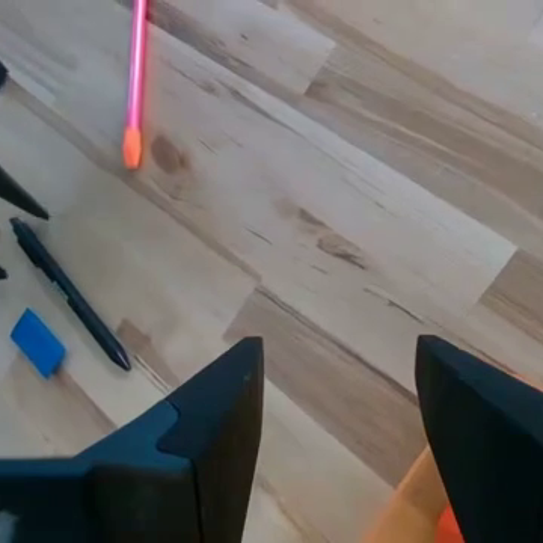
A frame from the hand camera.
With the gripper as reference, the pink pencil at (136,58) sits to the left.
The approach-axis offset between the TCP and the pink pencil at (136,58) is 25.4 cm.
